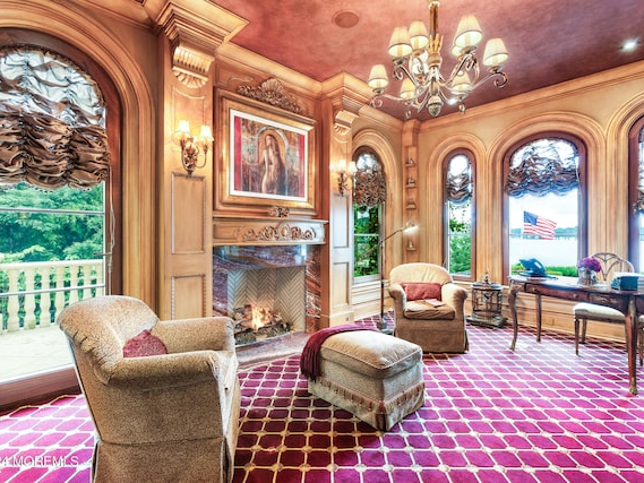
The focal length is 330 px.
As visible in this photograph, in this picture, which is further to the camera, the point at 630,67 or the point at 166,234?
the point at 630,67

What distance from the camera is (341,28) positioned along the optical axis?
11.0ft

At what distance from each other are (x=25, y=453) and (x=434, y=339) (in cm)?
352

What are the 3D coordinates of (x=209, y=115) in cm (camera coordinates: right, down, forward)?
(-114, -128, 338)

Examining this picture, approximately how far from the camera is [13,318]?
2745 millimetres

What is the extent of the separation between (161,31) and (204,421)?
340cm

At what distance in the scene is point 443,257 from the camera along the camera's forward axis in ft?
18.9

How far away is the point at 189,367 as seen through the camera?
62.7 inches

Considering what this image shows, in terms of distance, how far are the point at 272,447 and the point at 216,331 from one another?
0.84 meters

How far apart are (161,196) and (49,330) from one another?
1.49 meters

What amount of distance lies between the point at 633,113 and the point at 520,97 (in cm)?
137

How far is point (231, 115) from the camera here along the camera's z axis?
3675 millimetres

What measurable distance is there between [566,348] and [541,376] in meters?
1.07

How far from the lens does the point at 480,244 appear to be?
210 inches

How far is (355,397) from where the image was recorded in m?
2.43

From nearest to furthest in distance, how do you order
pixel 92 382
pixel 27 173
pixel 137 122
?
1. pixel 92 382
2. pixel 27 173
3. pixel 137 122

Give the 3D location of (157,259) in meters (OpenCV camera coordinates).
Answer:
(-1.55, 0.17, 3.16)

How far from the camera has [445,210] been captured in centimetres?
582

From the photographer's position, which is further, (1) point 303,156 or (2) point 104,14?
(1) point 303,156

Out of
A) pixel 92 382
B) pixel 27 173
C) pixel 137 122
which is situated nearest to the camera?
pixel 92 382

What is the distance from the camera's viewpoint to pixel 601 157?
425 cm

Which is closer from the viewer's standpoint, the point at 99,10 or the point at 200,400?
the point at 200,400

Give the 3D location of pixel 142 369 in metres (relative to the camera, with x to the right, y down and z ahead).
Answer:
(-0.85, 0.60, 1.57)
